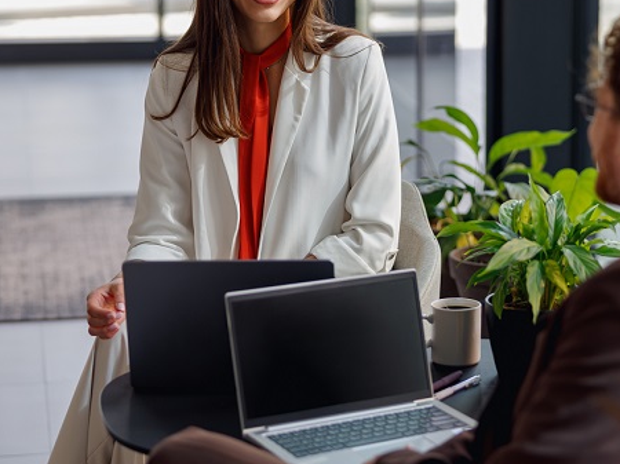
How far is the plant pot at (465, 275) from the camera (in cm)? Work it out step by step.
Opposite edges: (468, 247), (468, 298)
Real size: about 13.4 cm
Size in the image = 298 - 247 = 51 px
Focal length: about 1450 px
Depth = focal length * real size / size in the image = 1450 * 13.4 / 51 = 381.0 cm
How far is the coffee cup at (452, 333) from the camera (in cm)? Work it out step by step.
Opposite edges: (455, 297), (455, 368)
Real size: about 12.1 cm
Size in the image = 368 - 297 = 71 px
Depth = focal length * real size / size in the image = 1450 * 12.1 / 71 = 247.1 cm
